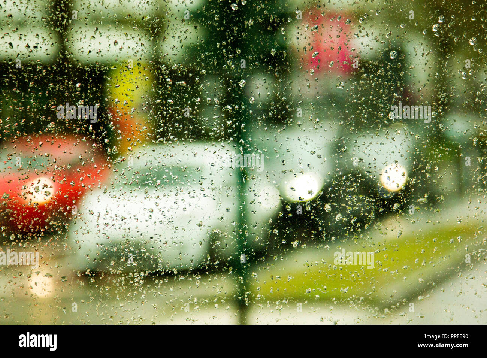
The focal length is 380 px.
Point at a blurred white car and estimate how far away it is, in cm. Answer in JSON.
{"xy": [169, 211], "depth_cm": 467.6}
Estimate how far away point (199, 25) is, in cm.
467.2
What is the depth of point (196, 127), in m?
4.70
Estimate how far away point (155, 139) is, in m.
4.66
